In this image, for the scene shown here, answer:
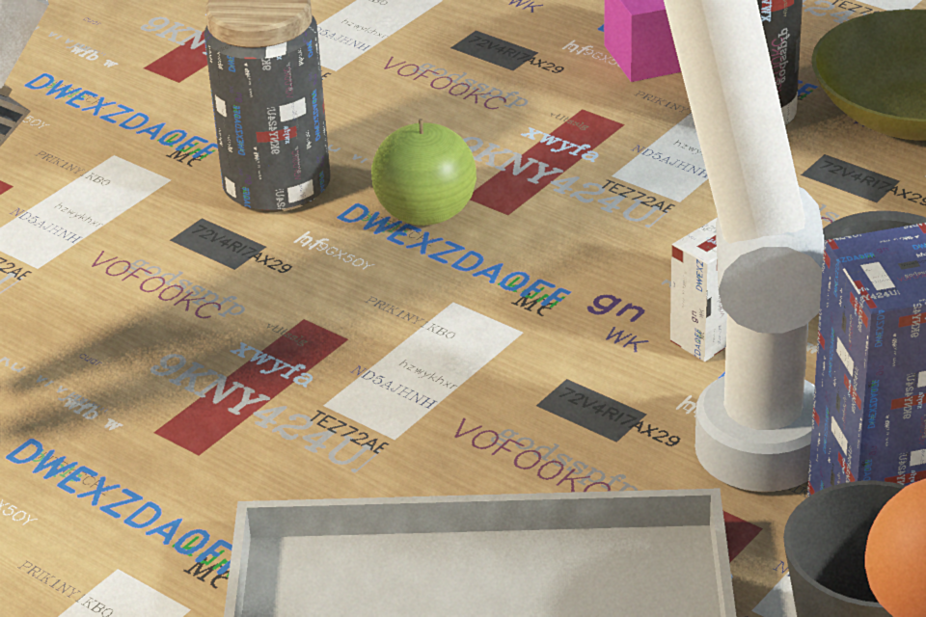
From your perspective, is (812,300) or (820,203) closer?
(812,300)

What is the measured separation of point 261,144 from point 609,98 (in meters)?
0.271

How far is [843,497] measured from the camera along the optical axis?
1.176m

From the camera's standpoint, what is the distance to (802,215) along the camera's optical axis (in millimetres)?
1213

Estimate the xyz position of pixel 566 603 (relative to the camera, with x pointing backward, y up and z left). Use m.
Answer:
(-1.223, -0.155, -0.054)

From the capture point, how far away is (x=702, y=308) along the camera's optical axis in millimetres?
1365

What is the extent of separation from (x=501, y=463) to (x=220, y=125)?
0.328m

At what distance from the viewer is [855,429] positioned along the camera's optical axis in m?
1.187

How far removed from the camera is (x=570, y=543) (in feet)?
4.134

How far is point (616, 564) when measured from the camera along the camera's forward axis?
124.5cm

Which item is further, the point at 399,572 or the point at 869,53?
the point at 869,53

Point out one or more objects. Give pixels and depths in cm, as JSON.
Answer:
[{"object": "cube", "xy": [640, 38], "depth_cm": 162.6}]

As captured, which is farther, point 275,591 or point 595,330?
point 595,330

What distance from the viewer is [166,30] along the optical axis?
1.730 m

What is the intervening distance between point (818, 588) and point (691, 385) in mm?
272

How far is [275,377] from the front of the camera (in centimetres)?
139.1

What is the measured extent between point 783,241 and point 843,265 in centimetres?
4.5

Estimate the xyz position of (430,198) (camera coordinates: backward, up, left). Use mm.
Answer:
(-1476, 70, 20)
